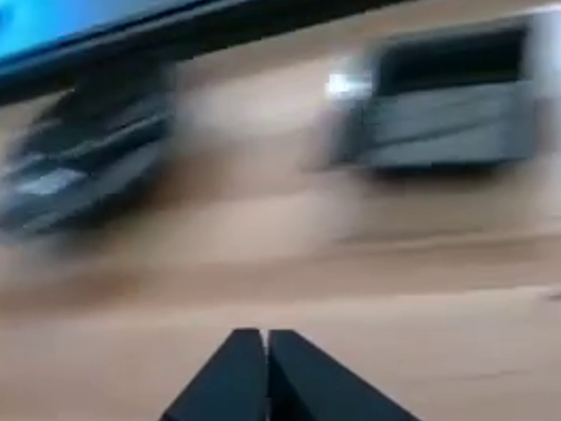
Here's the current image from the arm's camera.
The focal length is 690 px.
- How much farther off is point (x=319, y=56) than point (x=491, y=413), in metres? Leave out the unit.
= 0.126
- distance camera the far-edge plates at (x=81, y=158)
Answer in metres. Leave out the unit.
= 0.276
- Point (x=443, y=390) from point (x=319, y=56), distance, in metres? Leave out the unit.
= 0.162
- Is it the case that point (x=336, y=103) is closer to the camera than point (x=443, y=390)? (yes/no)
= no
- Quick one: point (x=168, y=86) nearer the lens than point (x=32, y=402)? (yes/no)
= no
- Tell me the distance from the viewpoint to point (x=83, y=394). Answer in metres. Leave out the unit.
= 0.218
